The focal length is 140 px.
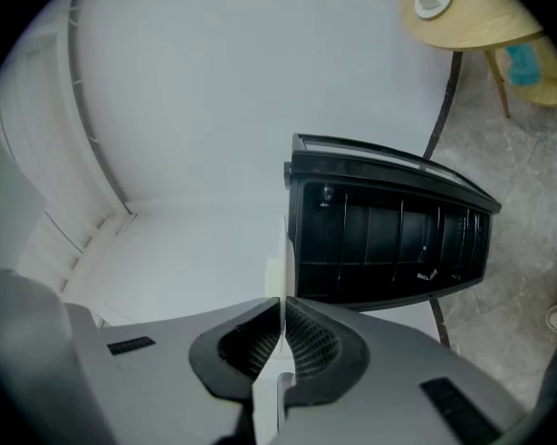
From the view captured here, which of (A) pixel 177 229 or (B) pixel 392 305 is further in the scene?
(A) pixel 177 229

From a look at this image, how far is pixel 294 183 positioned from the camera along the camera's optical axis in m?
0.37

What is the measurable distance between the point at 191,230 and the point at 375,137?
1.54 metres

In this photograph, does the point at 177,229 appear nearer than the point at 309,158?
No

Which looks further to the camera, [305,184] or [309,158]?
[305,184]

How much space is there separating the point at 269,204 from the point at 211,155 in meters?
0.59

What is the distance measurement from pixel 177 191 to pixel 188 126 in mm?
594

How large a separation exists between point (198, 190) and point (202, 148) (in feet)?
1.22

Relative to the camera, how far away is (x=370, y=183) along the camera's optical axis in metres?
0.35

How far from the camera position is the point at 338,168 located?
0.32m

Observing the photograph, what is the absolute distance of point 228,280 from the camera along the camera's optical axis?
0.82 metres

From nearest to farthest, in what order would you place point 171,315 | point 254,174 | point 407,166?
point 407,166 → point 171,315 → point 254,174

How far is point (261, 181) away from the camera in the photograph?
1052 millimetres

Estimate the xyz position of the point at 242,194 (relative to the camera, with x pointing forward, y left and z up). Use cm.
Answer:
(113.2, 29.3, 22.8)

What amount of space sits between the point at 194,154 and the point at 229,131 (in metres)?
0.33

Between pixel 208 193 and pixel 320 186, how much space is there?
1037mm

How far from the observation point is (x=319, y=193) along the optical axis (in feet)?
1.38

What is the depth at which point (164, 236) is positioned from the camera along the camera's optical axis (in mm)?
1059

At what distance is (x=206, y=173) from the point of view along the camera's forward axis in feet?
3.33

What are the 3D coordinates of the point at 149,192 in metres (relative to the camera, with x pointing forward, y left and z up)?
(1.135, 1.272, 0.302)

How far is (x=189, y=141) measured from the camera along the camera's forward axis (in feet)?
2.77

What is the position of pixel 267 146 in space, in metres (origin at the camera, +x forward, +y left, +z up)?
(0.875, 0.076, 0.495)

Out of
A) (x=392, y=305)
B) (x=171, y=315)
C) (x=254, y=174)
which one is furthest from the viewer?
(x=254, y=174)
